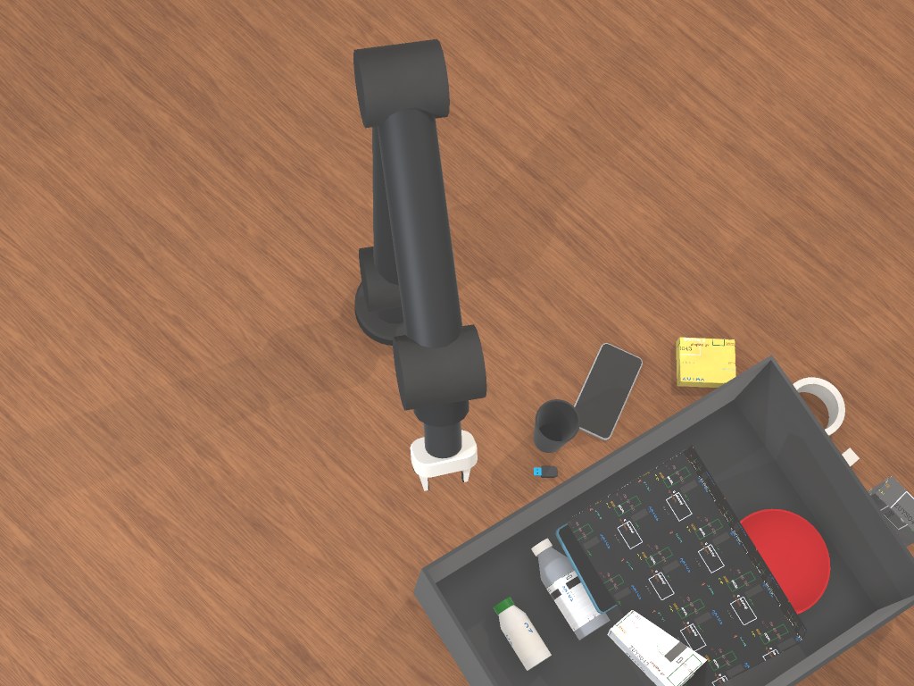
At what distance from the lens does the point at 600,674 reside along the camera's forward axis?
2282mm

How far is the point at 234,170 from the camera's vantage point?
8.152 ft

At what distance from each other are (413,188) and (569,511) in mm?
697

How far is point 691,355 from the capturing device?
2.421m

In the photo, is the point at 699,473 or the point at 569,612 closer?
the point at 699,473

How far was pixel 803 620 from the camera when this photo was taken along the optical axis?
7.648ft

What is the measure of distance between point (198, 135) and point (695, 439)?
3.084 feet

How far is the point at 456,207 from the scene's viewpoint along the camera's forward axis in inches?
98.24

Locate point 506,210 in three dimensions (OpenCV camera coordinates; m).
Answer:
(0.081, -0.217, 2.501)

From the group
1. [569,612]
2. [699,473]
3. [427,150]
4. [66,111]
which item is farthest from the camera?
[66,111]

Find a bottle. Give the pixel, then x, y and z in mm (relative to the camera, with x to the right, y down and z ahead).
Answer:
[568, 590], at (164, 366, 2262)

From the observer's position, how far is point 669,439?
2400 mm

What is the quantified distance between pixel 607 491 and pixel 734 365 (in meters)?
0.288

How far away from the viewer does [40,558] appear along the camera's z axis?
2.272 meters

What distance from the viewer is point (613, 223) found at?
250.9cm

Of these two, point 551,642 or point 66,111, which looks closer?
point 551,642

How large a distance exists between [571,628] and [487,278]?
1.880 ft

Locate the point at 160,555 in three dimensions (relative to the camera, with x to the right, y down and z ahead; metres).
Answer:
(-0.444, 0.317, 2.287)
